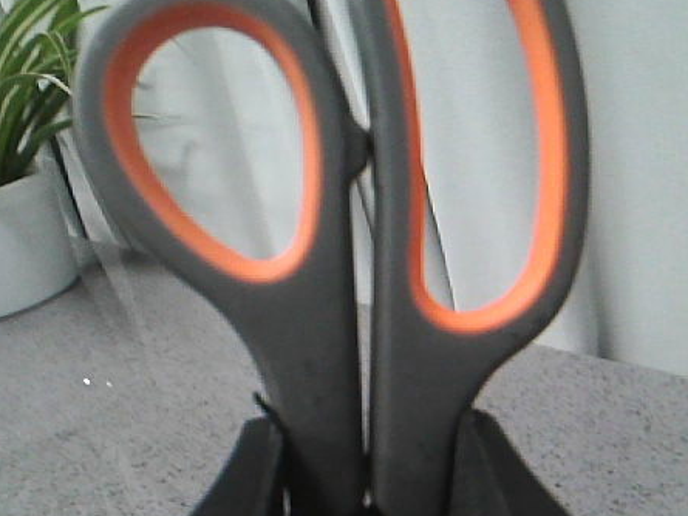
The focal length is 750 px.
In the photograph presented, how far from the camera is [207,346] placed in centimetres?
62.0

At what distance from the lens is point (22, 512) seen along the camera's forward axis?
461mm

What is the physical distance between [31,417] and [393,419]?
53.5 cm

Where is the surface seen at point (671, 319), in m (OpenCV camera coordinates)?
(0.191, 0.036, 0.437)

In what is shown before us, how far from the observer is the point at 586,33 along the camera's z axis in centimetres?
42.3

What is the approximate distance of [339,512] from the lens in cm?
11.0

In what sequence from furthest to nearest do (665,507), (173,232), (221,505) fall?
(665,507)
(173,232)
(221,505)

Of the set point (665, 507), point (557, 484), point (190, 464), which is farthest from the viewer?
point (190, 464)

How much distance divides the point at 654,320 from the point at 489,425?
38.2 centimetres

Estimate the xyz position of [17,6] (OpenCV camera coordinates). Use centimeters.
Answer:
(-32.0, -24.7, 76.8)

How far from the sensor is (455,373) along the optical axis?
0.368ft

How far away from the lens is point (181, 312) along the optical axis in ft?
2.321

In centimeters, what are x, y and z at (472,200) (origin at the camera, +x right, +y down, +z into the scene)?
(8.2, -3.7, 48.4)

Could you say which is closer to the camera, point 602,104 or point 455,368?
point 455,368

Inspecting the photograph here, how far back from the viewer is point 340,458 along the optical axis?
0.110m

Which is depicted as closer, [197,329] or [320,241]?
[320,241]

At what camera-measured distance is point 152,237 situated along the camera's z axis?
11.0 centimetres

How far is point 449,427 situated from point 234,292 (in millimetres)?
37

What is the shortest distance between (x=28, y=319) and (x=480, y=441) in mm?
783

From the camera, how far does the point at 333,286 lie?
0.111 meters

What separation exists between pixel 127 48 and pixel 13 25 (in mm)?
749

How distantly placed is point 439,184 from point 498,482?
0.417 meters

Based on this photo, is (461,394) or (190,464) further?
(190,464)
